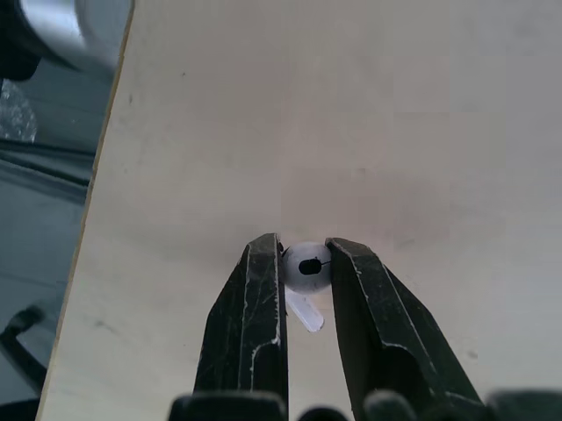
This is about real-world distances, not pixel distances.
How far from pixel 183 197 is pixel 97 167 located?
1.11 inches

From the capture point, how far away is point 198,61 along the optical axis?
0.098m

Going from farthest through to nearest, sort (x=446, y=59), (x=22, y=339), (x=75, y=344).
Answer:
(x=22, y=339), (x=75, y=344), (x=446, y=59)

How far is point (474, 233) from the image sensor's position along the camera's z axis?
10.4cm

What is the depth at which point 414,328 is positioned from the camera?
63 millimetres

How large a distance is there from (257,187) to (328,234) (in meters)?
0.026

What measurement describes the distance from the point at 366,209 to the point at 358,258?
0.025m

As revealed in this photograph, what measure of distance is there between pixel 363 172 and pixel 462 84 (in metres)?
0.036

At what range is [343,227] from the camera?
105mm

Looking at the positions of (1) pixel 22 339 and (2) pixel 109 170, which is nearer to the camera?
(2) pixel 109 170

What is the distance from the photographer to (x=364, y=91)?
97 millimetres

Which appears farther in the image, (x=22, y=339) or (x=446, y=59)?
(x=22, y=339)

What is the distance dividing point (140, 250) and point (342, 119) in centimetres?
7.6

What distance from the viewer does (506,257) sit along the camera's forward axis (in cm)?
10.5

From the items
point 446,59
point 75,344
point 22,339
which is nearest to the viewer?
point 446,59

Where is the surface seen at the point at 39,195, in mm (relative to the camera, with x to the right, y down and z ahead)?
(-581, -39, 811)

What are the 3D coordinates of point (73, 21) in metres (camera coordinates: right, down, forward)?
(-0.122, -0.110, 0.196)

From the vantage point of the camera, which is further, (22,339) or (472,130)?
(22,339)

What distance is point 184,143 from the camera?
0.103 metres

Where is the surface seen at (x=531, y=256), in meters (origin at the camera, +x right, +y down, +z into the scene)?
(0.077, 0.014, 0.105)

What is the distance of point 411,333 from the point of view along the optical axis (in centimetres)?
6.1

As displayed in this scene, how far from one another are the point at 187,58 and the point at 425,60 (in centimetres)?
6.7

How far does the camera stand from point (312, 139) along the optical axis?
101mm
